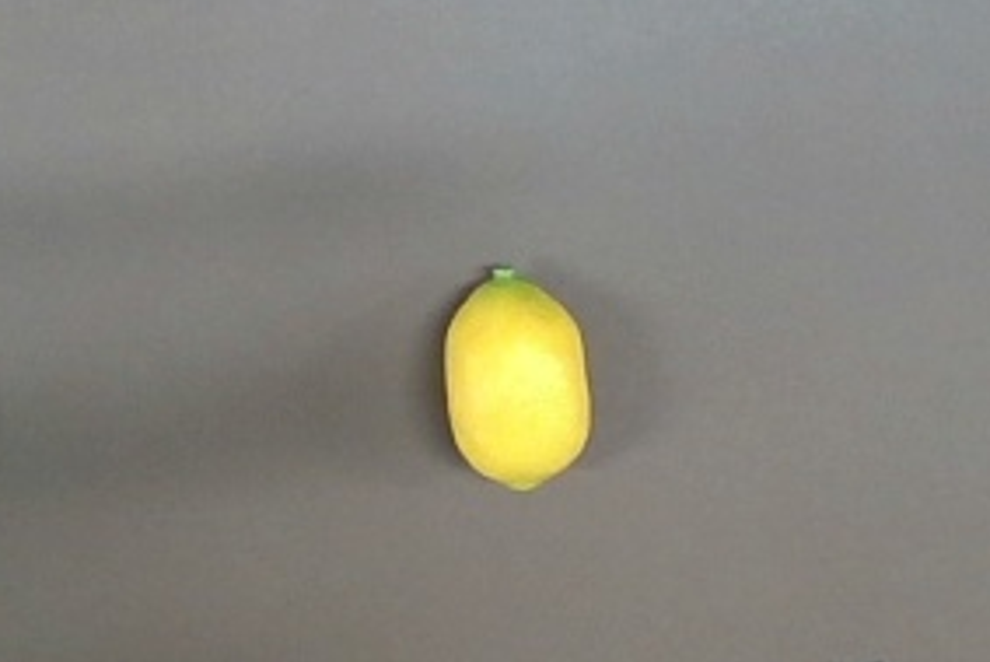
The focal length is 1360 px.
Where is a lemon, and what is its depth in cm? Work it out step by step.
Position in the image: (515, 362)
Edge pixels: (505, 267), (528, 490)
Size in pixels = sqrt((528 - 505)**2 + (490 - 267)**2) = 224 px
Physical size ~ 9.3 cm
Distance = focal length * physical size / size in pixels = 1360 * 9.3 / 224 = 56.5 cm
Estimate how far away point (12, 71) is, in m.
0.58
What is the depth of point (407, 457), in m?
0.61
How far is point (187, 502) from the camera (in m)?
0.61
